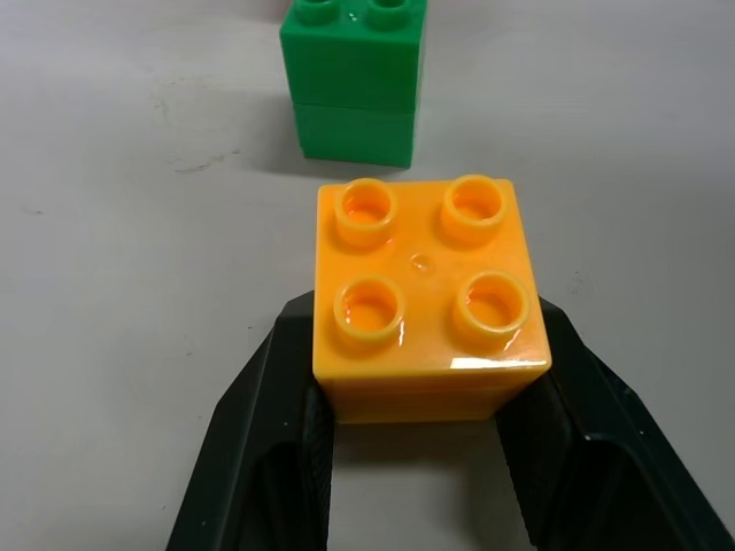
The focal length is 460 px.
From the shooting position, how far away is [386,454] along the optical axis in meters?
0.081

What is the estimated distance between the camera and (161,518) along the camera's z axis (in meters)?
0.079

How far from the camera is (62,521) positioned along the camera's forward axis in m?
0.080

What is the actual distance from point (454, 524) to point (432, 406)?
2.1cm

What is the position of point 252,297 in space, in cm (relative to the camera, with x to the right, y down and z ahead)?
(-2.6, 0.5, 10.1)

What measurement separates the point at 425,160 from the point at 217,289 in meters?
0.064

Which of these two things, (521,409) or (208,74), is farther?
(208,74)

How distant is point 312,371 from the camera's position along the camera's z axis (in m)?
0.069

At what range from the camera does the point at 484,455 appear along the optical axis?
81 millimetres

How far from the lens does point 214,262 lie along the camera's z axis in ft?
0.351

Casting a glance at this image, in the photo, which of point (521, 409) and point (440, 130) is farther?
point (440, 130)

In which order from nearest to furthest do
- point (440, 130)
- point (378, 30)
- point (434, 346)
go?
point (434, 346), point (378, 30), point (440, 130)

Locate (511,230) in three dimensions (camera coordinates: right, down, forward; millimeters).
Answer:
(24, -8, 75)

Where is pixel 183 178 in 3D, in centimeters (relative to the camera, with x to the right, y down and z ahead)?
(-5.0, -2.7, 12.2)

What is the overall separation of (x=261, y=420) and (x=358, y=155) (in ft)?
0.257

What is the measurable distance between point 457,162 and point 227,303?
0.070 meters

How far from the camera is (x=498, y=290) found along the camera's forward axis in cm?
6.8

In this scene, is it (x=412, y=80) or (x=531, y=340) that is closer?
(x=531, y=340)

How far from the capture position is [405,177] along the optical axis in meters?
0.120

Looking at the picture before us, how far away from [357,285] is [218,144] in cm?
8.4

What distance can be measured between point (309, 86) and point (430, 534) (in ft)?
0.308

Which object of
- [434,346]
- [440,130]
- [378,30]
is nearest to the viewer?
[434,346]

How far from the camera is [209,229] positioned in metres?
0.113
